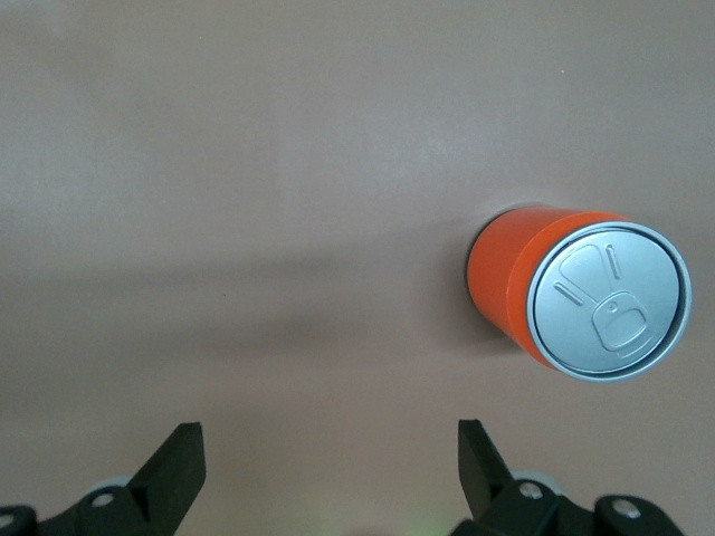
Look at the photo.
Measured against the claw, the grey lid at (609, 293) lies right.
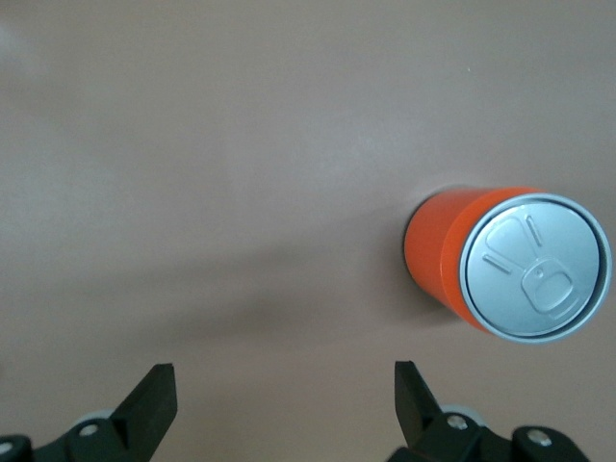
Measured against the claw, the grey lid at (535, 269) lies right.
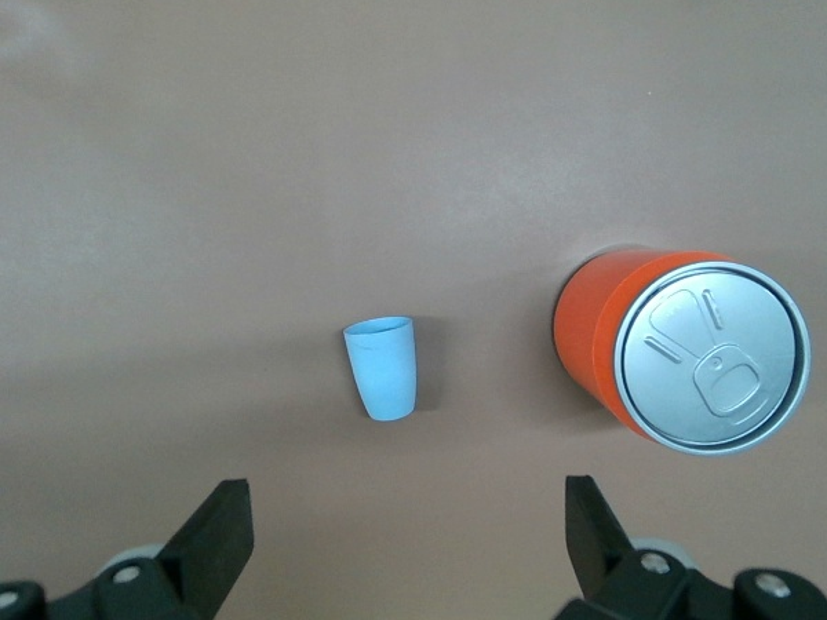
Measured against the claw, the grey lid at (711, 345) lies right.
